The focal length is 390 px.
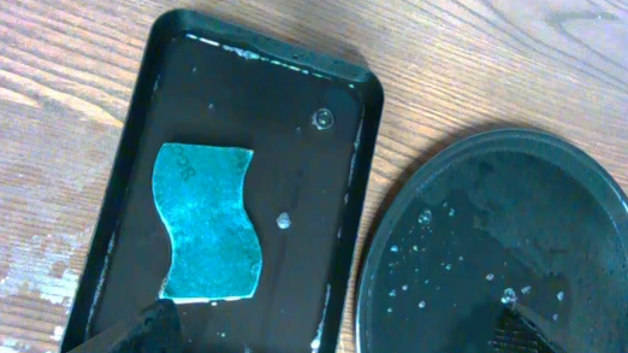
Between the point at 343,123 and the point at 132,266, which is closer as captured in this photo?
the point at 132,266

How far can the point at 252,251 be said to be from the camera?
0.30m

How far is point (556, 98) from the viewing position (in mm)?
428

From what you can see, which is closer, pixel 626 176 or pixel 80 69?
pixel 80 69

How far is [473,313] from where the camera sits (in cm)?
37.0

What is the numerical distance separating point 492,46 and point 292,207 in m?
0.28

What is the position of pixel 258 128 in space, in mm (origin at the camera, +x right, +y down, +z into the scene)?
(-47, -41, 339)

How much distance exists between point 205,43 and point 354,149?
155 mm

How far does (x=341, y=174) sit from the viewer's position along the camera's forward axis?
0.35 meters

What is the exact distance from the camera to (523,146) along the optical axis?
1.293 feet

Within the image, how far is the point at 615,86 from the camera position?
1.486 feet

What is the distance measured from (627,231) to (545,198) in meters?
0.12

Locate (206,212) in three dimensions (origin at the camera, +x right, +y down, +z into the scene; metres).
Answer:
(-0.080, 0.027, 0.298)

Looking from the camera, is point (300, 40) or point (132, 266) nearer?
point (132, 266)

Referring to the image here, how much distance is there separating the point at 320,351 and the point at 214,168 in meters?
0.18

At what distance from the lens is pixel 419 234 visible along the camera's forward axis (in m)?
0.36

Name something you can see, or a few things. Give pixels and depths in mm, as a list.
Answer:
- green sponge (206, 222): 298 mm
- small rectangular black tray (301, 147): 347 mm

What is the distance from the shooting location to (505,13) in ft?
1.38
